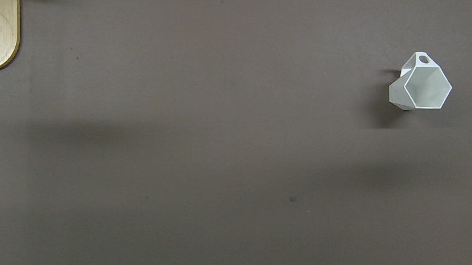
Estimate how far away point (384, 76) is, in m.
0.854
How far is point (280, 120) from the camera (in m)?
0.851
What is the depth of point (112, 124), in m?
0.847
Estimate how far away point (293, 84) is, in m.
0.854
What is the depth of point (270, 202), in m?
0.836
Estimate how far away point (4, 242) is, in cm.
81.6
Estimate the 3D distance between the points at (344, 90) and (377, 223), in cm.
27.6
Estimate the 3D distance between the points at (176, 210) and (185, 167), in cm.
8.6
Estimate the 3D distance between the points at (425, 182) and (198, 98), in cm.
48.9
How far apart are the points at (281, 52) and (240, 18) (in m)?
0.112
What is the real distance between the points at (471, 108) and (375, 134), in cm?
20.4
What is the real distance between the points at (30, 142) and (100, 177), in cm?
15.7
